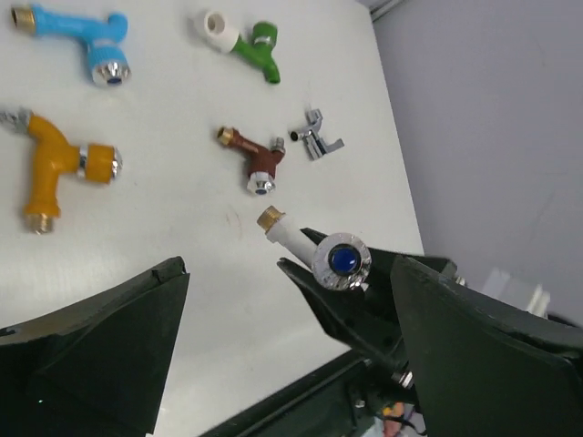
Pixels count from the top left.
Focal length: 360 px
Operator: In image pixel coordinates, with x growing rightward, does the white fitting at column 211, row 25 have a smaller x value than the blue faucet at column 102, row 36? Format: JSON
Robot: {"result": "no"}
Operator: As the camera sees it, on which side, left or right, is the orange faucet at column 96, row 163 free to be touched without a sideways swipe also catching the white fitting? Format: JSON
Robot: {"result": "left"}
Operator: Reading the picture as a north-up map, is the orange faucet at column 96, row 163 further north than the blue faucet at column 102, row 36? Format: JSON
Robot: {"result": "no"}
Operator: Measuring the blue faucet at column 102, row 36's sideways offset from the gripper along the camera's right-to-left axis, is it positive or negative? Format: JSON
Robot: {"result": "positive"}
